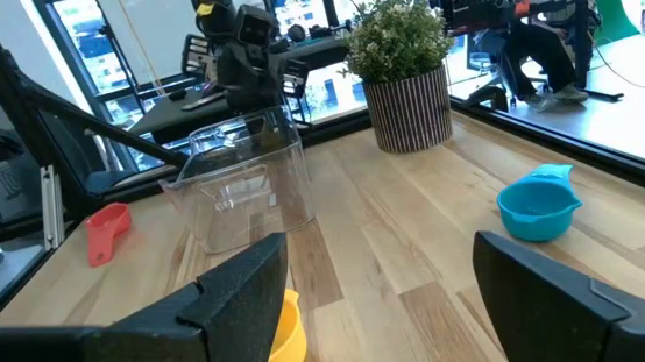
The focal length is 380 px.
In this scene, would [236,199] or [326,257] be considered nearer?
[326,257]

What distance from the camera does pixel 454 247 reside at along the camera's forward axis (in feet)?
1.176

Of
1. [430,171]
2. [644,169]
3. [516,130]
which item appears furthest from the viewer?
[516,130]

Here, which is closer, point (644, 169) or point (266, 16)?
point (644, 169)

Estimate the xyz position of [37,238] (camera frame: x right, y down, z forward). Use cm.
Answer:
(-50.2, 10.1, 70.0)

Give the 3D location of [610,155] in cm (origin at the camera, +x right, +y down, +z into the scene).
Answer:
(32.5, -2.9, 40.0)

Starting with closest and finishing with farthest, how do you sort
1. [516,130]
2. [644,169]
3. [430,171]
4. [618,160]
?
[644,169] → [618,160] → [430,171] → [516,130]

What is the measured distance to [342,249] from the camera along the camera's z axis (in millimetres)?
410

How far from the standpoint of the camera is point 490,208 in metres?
0.398

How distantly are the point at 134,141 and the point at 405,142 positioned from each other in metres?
0.491

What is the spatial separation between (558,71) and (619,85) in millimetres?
577

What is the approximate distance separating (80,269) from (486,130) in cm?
62.9

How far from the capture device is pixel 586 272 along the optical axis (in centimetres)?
28.5

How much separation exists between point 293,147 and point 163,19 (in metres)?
3.063

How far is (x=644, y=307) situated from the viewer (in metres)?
0.060

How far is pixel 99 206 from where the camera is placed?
744mm

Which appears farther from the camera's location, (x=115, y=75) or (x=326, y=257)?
(x=115, y=75)

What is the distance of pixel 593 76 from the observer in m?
3.107

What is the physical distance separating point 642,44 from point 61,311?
4569mm

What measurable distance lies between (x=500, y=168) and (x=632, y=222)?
6.67 inches

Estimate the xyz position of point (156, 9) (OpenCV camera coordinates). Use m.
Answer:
(-1.255, -1.301, 2.952)

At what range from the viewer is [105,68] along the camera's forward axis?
3422 millimetres

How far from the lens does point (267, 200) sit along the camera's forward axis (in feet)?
1.480
